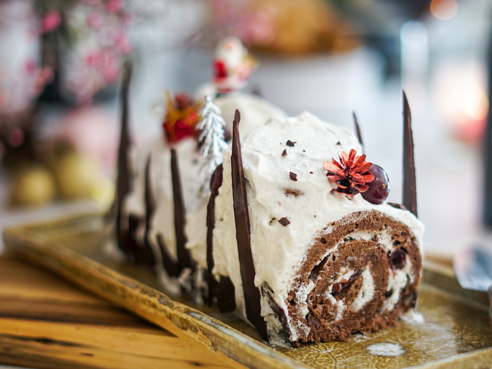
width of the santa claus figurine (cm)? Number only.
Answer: 3.1
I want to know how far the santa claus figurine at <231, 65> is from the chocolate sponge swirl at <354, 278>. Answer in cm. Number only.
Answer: 22.8
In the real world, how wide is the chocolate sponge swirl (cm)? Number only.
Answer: 9.4
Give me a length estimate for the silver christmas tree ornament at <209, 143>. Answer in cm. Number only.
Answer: 6.3
